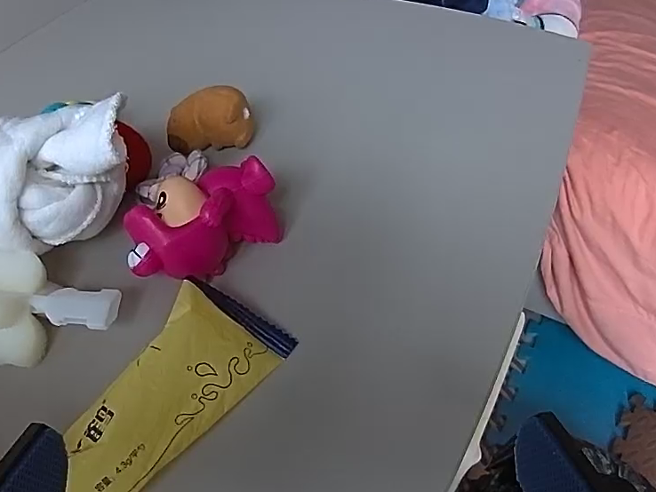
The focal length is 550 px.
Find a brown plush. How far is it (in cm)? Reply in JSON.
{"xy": [212, 115], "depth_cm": 26.5}
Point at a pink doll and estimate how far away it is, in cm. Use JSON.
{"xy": [188, 232], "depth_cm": 20.1}
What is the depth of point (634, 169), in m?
0.67
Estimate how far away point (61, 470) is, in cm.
9.8
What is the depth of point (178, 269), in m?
0.21
